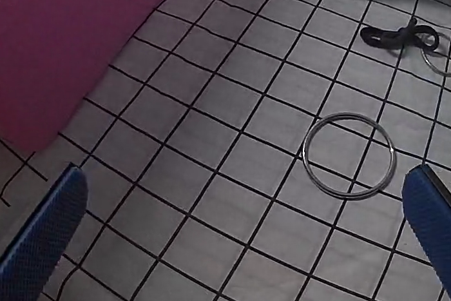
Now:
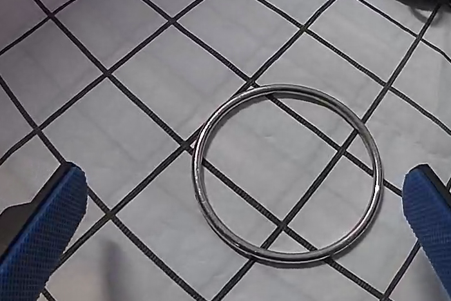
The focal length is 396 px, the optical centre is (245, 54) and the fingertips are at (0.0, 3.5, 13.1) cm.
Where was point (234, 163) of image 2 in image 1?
[322, 158]
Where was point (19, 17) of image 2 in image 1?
[168, 111]
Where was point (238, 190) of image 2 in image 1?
[328, 170]
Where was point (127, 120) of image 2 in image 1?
[263, 152]
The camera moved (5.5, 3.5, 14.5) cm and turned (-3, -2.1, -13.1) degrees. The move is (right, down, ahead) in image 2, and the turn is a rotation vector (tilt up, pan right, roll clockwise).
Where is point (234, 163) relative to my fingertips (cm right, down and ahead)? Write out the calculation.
Match in image 1: (322, 158)
Lens distortion: small
With the camera's turn undone = (322, 158) rotated by (3, 2.1, 13.1) degrees = (313, 153)
Shift in x = 313 - 234 = 79 px
Pixels from centre = 313 - 245 = 68 px
Depth = (focal length * move right - pixels from centre * move ahead) / shift = (396 * 5.5 - 68 * 14.5) / 79 = (2178 - 986) / 79 = 1192 / 79 = 15.1 cm
Right of the camera = (x - centre x) * depth / focal length = (234 - 245) * 15.1 / 396 = -0.4 cm
Down from the camera = (y - centre y) * depth / focal length = (163 - 54) * 15.1 / 396 = 4.2 cm
Offset = (right, down, depth) - fingertips = (-0.4, 4.2, 15.1) - (0.0, 3.5, 13.1) = (-0.4, 0.7, 2.0) cm
Between the fingers? no
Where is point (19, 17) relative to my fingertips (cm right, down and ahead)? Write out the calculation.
Match in image 1: (168, 111)
Lens distortion: too large to triangulate
Depth by eye ~ 17.2 cm
Right of the camera ~ -11.2 cm
Down from the camera ~ -1.8 cm
Offset = (right, down, depth) - fingertips = (-11.2, -1.8, 17.2) - (0.0, 3.5, 13.1) = (-11.2, -5.3, 4.1) cm
Between the fingers? no
